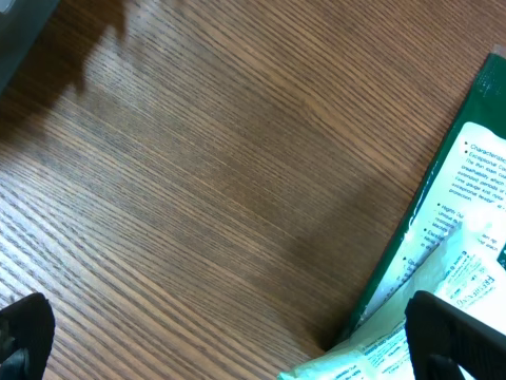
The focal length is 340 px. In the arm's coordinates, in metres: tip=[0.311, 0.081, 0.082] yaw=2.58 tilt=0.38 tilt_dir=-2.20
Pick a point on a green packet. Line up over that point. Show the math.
Green packet: at (499, 167)
Spot straight below the gripper: (226, 239)
Gap right in the picture ~ 0.141 m
Gap up in the picture ~ 0.040 m
Picture right, in the arm's axes = (cos(yaw), sin(yaw)) = (cos(2.58), sin(2.58)) = (-0.846, 0.533)
Picture up, in the arm's axes = (-sin(yaw), cos(yaw)) = (-0.533, -0.846)
Move = gap right * picture right + gap up * picture up = 0.141 * (-0.846, 0.533) + 0.040 * (-0.533, -0.846) = (-0.141, 0.041) m
New position = tip + move = (0.311, 0.081) + (-0.141, 0.041) = (0.170, 0.122) m
Length of the move = sqrt((-0.141)**2 + 0.041**2) = 0.147 m
Lined up before the move (within 0.02 m)? 0.147 >= 0.02, so no
